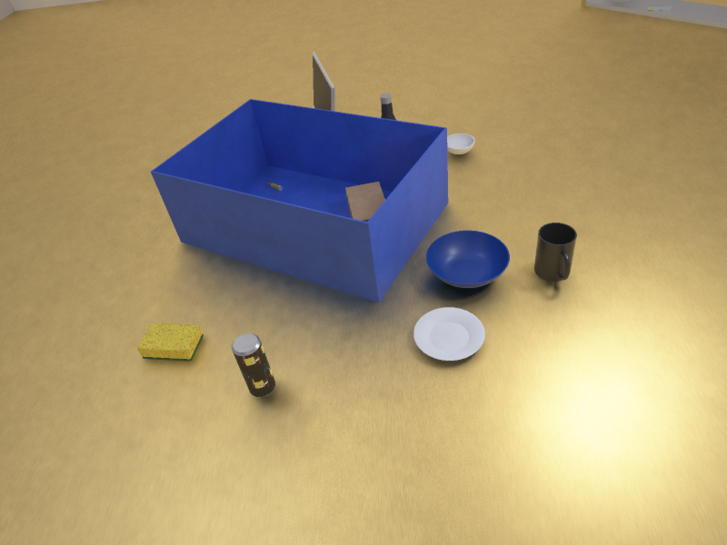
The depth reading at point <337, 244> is 1.172 meters.
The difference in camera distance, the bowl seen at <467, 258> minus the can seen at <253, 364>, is 0.288 meters.
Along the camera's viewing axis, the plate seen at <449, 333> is 1.136 meters out.
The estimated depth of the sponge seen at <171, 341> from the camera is 1.167 meters.
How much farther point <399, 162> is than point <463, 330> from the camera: 0.323 meters.
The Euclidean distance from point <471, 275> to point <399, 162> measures 0.392 meters.
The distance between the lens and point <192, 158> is 1.440 meters.
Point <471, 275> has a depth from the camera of 1.255 meters.
